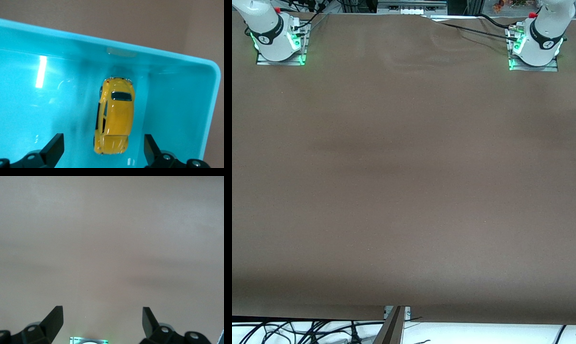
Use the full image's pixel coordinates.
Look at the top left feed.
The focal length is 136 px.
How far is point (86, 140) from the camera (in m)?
0.197
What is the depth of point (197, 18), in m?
0.215
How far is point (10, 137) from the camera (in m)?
0.176
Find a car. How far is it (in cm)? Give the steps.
Location: (114, 121)
Endpoints: (110, 154), (120, 77)
Size in the image = sqrt((120 - 110)^2 + (154 - 77)^2) = 78 px
Real size: about 9.2 cm
Depth = focal length * real size / size in the image = 136 * 9.2 / 78 = 16.0 cm
